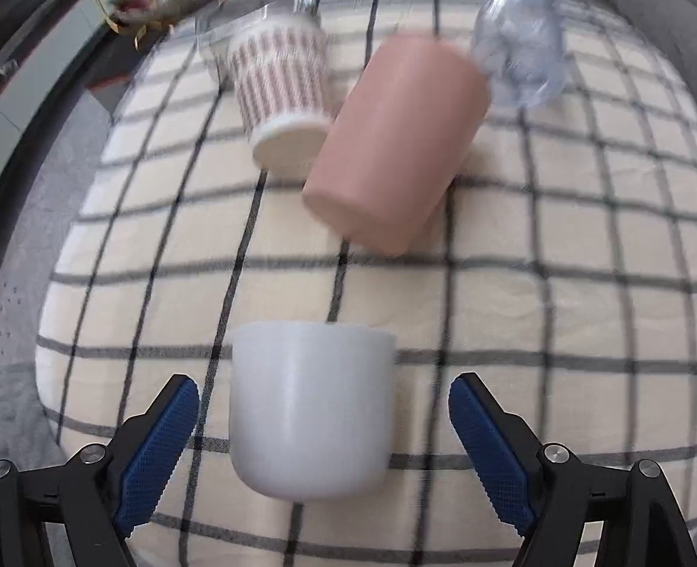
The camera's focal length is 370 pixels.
Question: So how far away from us is the spot at pixel x=572, y=206 in this picture, in cm? No need to be exact.
Answer: 19 centimetres.

Question: Which of these is closer to the viewer: the spot at pixel x=354, y=233 or the spot at pixel x=399, y=468?
Answer: The spot at pixel x=399, y=468.

Question: Compare the spot at pixel x=99, y=347 with the spot at pixel x=70, y=155: which one is closer to the camera?
Answer: The spot at pixel x=99, y=347.

Question: How far is the spot at pixel x=157, y=258 from me, looking through this camera, in cm? No need to be exact.
Answer: 21 centimetres.

